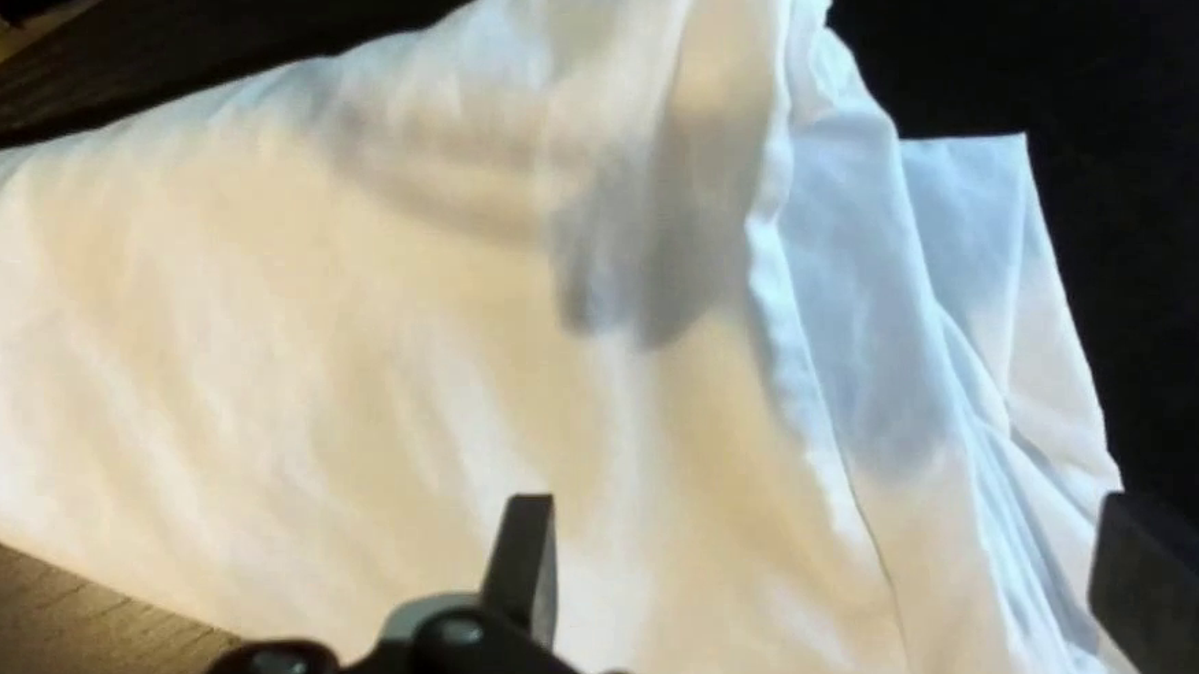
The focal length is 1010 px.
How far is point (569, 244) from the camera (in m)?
0.242
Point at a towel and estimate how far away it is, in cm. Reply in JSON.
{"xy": [376, 356], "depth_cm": 25.2}
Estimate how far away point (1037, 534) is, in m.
0.306
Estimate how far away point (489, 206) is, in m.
0.239
